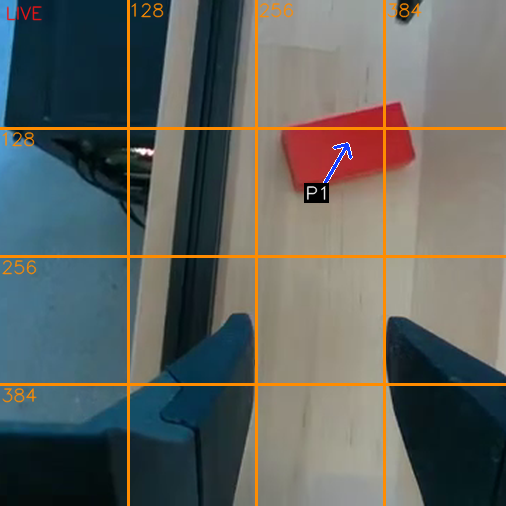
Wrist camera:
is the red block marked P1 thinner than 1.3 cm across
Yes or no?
no
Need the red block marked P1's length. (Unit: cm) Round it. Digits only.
6
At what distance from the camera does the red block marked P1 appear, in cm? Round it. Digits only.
22
